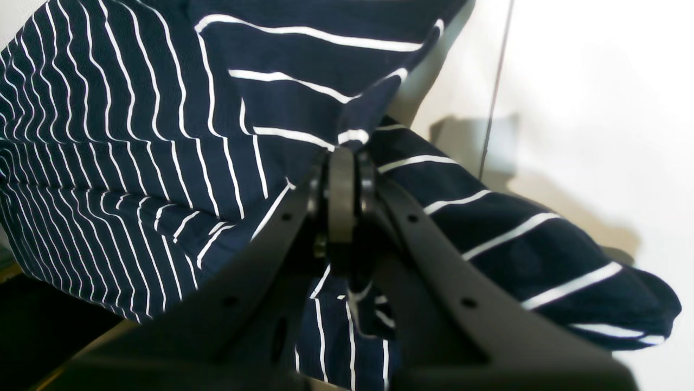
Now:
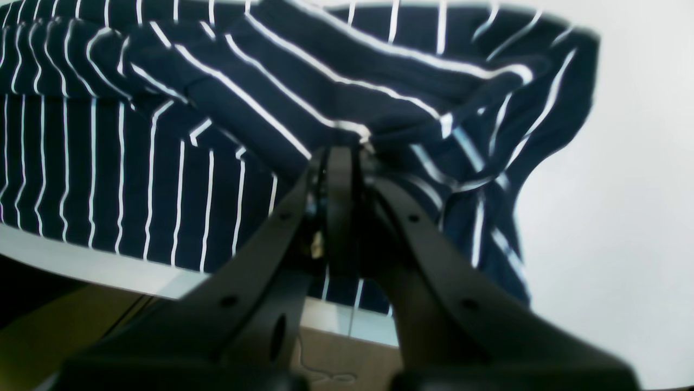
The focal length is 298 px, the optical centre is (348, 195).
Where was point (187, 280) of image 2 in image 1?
hidden
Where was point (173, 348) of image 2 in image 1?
on the gripper
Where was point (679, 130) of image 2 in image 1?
out of view
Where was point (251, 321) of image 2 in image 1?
on the gripper
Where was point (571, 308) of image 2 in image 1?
out of view
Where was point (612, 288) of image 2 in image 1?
out of view
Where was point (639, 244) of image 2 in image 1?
out of view
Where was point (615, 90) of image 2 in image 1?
out of view
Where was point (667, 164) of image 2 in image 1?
out of view
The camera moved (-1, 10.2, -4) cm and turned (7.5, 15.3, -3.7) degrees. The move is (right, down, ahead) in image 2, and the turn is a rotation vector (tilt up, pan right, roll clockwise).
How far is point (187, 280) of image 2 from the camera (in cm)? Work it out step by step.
Match in image 1: hidden, so can't triangulate
Depth by eye ≈ 26.2 cm
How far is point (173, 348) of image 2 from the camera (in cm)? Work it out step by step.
Match in image 1: it moves with the camera, so can't triangulate
Depth by eye ≈ 4.7 cm
